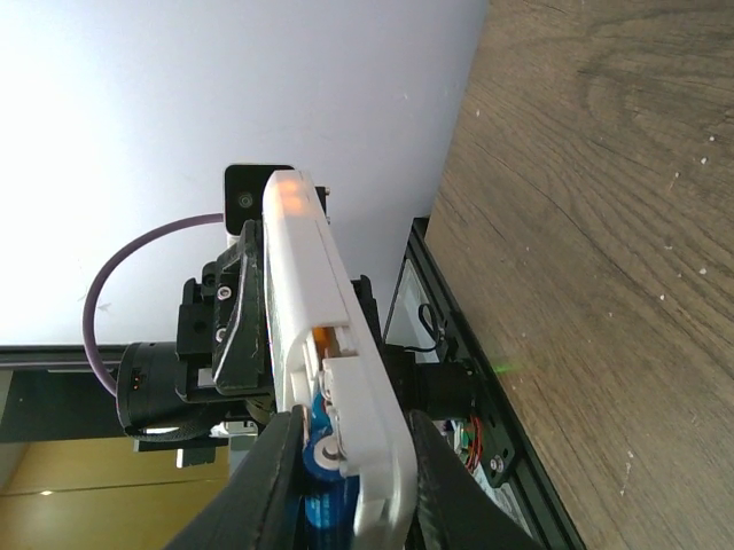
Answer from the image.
The gap between the jaw tips and the battery near <329, 501> is about 0.023 meters.
